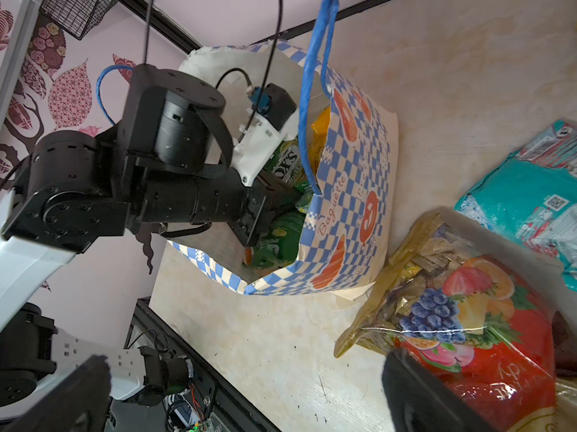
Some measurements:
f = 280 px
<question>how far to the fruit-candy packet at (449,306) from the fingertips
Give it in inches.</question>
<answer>11 in</answer>
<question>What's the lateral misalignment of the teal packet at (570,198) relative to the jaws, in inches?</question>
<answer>12 in to the right</answer>
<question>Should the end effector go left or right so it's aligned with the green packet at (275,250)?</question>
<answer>Right</answer>
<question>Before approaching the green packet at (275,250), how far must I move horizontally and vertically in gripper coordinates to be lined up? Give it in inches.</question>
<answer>1 in to the right, then 4 in down</answer>
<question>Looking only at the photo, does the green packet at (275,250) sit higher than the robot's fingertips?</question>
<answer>Yes</answer>
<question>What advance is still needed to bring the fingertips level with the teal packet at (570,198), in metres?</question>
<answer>0.18 m</answer>
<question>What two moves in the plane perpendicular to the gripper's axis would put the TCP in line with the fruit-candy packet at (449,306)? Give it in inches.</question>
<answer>8 in to the right, then 5 in down</answer>
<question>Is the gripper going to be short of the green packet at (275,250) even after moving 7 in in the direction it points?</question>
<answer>Yes</answer>
